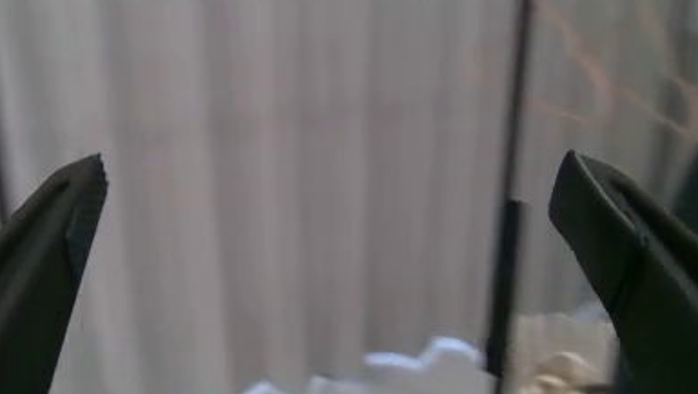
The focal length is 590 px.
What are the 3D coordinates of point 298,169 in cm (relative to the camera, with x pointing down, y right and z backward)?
(-6.5, -12.7, -143.6)

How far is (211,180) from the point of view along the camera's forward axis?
1362 millimetres

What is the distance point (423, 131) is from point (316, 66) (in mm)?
356

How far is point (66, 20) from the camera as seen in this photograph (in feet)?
3.698

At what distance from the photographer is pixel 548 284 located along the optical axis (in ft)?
6.445

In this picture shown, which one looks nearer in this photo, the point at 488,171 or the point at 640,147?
the point at 488,171

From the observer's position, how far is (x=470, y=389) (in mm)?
1684

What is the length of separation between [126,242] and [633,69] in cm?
154.1

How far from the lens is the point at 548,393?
891 mm

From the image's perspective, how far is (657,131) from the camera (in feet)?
6.466

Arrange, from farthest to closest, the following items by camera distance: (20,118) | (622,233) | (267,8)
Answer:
(267,8), (20,118), (622,233)

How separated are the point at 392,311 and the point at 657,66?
1.099 metres

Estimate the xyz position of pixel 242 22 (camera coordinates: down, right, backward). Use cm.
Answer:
(-38.7, -23.9, -128.5)

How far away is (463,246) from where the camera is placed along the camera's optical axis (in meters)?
1.749

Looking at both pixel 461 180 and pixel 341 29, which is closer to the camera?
pixel 341 29

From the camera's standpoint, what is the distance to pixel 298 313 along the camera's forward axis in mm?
1549

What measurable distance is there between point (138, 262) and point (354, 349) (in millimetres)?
661

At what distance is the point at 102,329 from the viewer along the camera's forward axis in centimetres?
136.9

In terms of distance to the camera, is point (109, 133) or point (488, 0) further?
point (488, 0)

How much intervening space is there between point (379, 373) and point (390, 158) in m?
0.635

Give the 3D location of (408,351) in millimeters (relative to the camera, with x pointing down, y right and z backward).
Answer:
(461, 173, -1787)

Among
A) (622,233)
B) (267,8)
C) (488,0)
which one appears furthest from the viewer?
(488,0)

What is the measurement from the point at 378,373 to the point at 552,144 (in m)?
0.830
